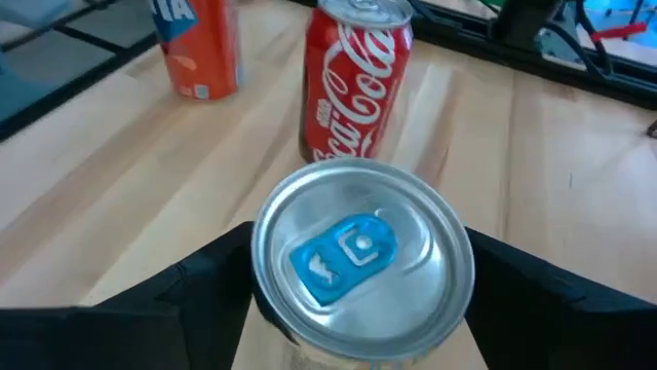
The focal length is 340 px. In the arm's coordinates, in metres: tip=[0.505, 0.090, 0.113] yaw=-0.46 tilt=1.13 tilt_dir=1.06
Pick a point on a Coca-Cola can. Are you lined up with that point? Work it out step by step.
Coca-Cola can: at (359, 34)
Where the gripper would land if it went straight down: (359, 237)
Gap right in the picture ≈ 0.004 m
Gap up in the picture ≈ 0.115 m
Picture right, in the arm's axes = (cos(yaw), sin(yaw)) = (cos(-0.46), sin(-0.46)) = (0.896, -0.444)
Picture up, in the arm's axes = (-sin(yaw), cos(yaw)) = (0.444, 0.896)
Move = gap right × picture right + gap up × picture up = 0.004 × (0.896, -0.444) + 0.115 × (0.444, 0.896) = (0.055, 0.101) m
Target = tip + move = (0.505, 0.090) + (0.055, 0.101) = (0.560, 0.191) m
Length of the move = √(0.055² + 0.101²) = 0.115 m
Lined up (within 0.02 m)? 0.115 ≥ 0.02, so no
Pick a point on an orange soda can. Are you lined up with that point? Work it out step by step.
Orange soda can: at (195, 22)
Where the gripper would land if it went straight down: (359, 237)
Gap right in the picture ≈ -0.106 m
Gap up in the picture ≈ 0.190 m
Picture right, in the arm's axes = (cos(yaw), sin(yaw)) = (cos(-0.46), sin(-0.46)) = (0.896, -0.444)
Picture up, in the arm's axes = (-sin(yaw), cos(yaw)) = (0.444, 0.896)
Move = gap right × picture right + gap up × picture up = -0.106 × (0.896, -0.444) + 0.190 × (0.444, 0.896) = (-0.011, 0.217) m
Target = tip + move = (0.505, 0.090) + (-0.011, 0.217) = (0.494, 0.307) m
Length of the move = √((-0.011)² + 0.217²) = 0.217 m
Lined up (within 0.02 m)? 0.217 ≥ 0.02, so no
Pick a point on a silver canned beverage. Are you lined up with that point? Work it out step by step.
Silver canned beverage: at (363, 262)
Where the gripper would land if it went straight down: (359, 237)
Gap right in the picture ≈ -0.005 m
Gap up in the picture ≈ -0.022 m
Picture right, in the arm's axes = (cos(yaw), sin(yaw)) = (cos(-0.46), sin(-0.46)) = (0.896, -0.444)
Picture up, in the arm's axes = (-sin(yaw), cos(yaw)) = (0.444, 0.896)
Move = gap right × picture right + gap up × picture up = -0.005 × (0.896, -0.444) + (-0.022) × (0.444, 0.896) = (-0.014, -0.017) m
Target = tip + move = (0.505, 0.090) + (-0.014, -0.017) = (0.491, 0.073) m
Length of the move = √((-0.014)² + (-0.017)²) = 0.022 m
Lined up (within 0.02 m)? 0.022 ≥ 0.02, so no
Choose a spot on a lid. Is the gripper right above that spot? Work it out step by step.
Lid: at (377, 16)
Where the gripper would land if it went straight down: (359, 237)
Gap right in the picture ≈ 0.014 m
Gap up in the picture ≈ 0.127 m
Picture right, in the arm's axes = (cos(yaw), sin(yaw)) = (cos(-0.46), sin(-0.46)) = (0.896, -0.444)
Picture up, in the arm's axes = (-sin(yaw), cos(yaw)) = (0.444, 0.896)
Move = gap right × picture right + gap up × picture up = 0.014 × (0.896, -0.444) + 0.127 × (0.444, 0.896) = (0.069, 0.108) m
Target = tip + move = (0.505, 0.090) + (0.069, 0.108) = (0.574, 0.198) m
Length of the move = √(0.069² + 0.108²) = 0.128 m
Lined up (within 0.02 m)? 0.128 ≥ 0.02, so no
